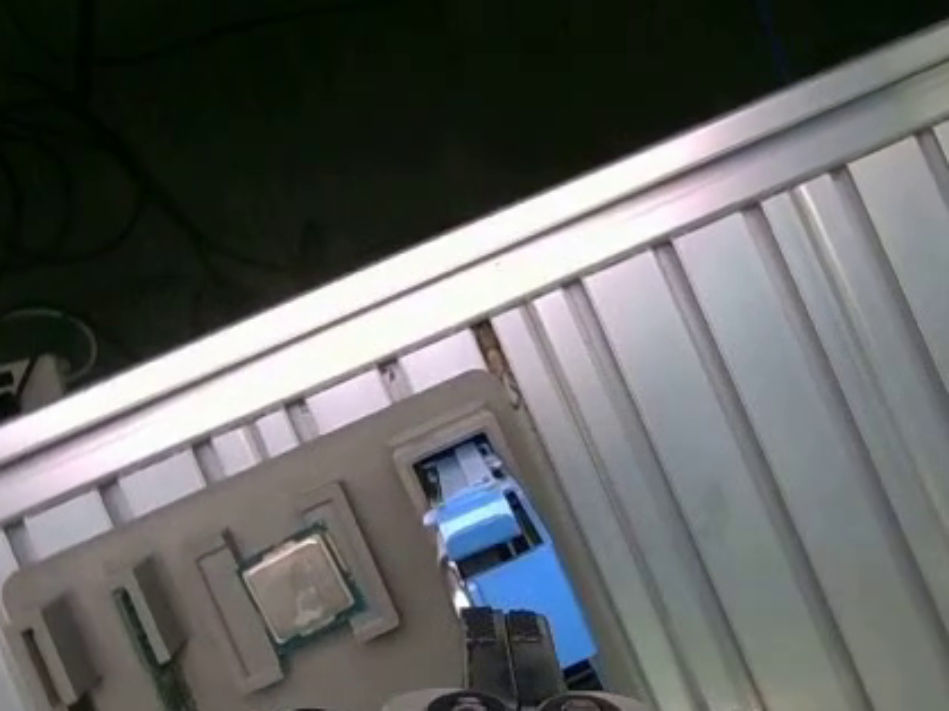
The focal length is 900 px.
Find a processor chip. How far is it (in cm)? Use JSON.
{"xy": [302, 594], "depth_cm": 32.9}
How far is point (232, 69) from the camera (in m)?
1.179
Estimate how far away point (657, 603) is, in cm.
35.5
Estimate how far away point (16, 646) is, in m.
0.315
